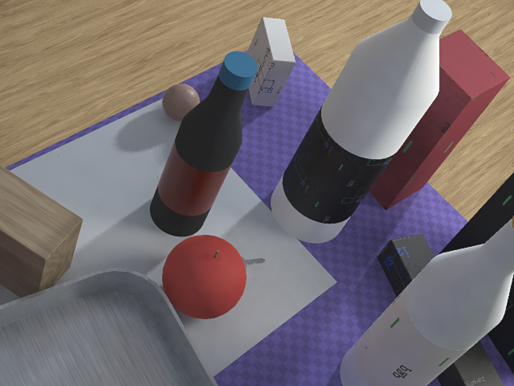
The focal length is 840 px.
In this image, the depth of the bottle at 361,125 is roughly 781 millimeters.
In this image, the depth of the ball at 179,100 is roughly 940 millimeters.
In this image, the depth of the box at 270,61 is roughly 973 millimeters.
In this image, the depth of the spot at 148,368 is roughly 782 millimeters.
In this image, the depth of the spot at 395,223 is roughly 987 millimeters.
In this image, the depth of the spot at 254,100 is roughly 1018 millimeters.
Of the spot at 393,166 and the spot at 510,35, the one with the larger depth is the spot at 510,35.
